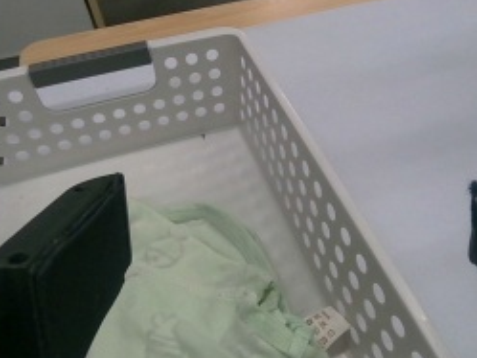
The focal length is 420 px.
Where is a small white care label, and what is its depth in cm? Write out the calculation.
Pixel: (330, 324)
Endpoints: (316, 314), (338, 338)
Size in pixels = √((338 − 316)² + (338 − 314)²) = 33 px
Physical size ≈ 1.8 cm
Distance = focal length × physical size ÷ size in pixels = 420 × 1.8 ÷ 33 = 22.9 cm
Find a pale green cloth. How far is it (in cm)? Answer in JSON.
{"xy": [202, 337], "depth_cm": 20.6}
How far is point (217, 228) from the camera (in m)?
0.262
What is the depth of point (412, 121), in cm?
34.3
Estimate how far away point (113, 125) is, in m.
0.305
